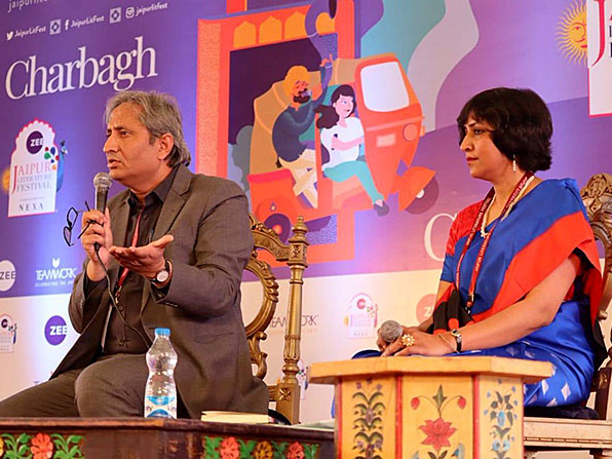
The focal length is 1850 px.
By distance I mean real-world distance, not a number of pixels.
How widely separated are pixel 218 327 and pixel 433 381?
224 cm

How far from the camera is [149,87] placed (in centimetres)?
813

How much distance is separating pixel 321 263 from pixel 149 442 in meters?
4.00

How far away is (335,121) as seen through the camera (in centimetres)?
705

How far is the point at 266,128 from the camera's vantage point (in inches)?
290

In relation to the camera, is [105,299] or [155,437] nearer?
[155,437]

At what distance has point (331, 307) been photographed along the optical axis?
6.95 m

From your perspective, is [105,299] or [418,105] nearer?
[105,299]

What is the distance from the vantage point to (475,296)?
4471 mm

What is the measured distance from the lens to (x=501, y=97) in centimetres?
459

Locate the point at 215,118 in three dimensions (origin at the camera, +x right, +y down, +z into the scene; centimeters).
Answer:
(-37, -46, 763)

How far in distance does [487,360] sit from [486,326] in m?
1.58

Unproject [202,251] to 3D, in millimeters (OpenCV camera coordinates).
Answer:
(-266, 56, 4786)

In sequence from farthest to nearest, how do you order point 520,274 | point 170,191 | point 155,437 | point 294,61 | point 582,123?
point 294,61, point 582,123, point 170,191, point 520,274, point 155,437

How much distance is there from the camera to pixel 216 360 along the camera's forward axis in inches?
183

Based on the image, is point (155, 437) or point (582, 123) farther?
point (582, 123)

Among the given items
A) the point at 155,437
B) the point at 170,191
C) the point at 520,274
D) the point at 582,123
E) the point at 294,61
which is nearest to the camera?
the point at 155,437

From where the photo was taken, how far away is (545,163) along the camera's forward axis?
183 inches

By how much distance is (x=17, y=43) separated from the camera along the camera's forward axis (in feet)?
29.2

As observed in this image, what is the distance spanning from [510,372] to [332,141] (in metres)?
4.51

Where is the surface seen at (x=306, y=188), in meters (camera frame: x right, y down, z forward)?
(0.00, -0.16, 7.14)

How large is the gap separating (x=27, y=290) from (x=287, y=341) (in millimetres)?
2920

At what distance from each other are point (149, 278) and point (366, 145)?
8.86 ft
